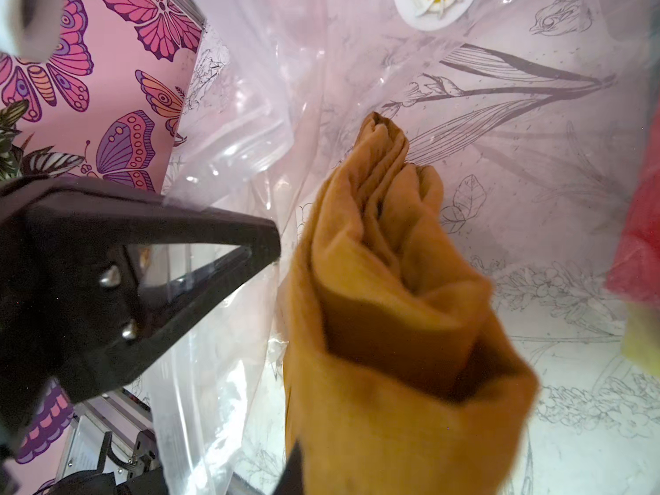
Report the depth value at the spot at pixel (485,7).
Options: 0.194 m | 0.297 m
0.297 m
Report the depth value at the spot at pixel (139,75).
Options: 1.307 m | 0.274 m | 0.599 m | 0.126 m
0.599 m
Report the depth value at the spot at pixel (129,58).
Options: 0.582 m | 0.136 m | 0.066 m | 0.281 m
0.582 m
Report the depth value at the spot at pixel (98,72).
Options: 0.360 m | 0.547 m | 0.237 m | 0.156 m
0.547 m
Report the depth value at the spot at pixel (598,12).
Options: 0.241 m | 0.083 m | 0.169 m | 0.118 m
0.241 m
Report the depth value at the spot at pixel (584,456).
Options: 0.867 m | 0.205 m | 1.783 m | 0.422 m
0.205 m
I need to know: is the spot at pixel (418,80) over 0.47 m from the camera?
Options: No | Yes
No
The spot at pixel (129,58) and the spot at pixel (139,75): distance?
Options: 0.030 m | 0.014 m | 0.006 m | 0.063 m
0.030 m
